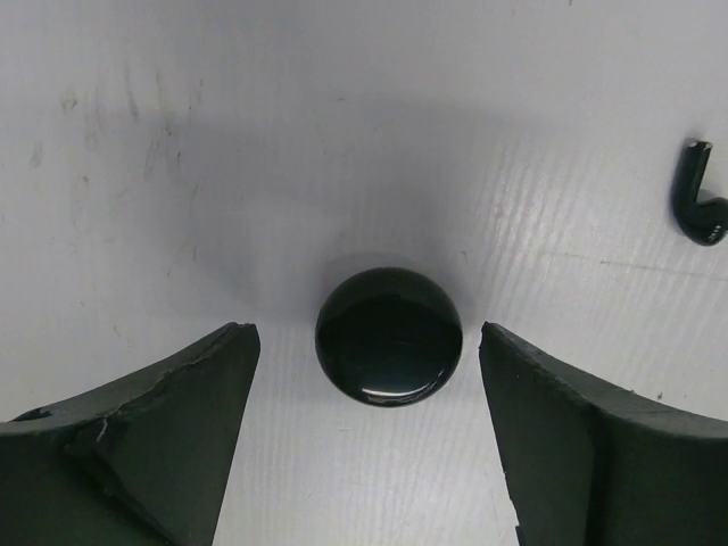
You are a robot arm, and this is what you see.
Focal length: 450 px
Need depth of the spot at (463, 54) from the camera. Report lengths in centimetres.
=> 13.0 cm
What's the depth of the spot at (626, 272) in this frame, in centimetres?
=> 15.1 cm
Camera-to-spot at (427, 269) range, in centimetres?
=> 15.2 cm
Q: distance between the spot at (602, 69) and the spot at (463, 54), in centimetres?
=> 4.1 cm
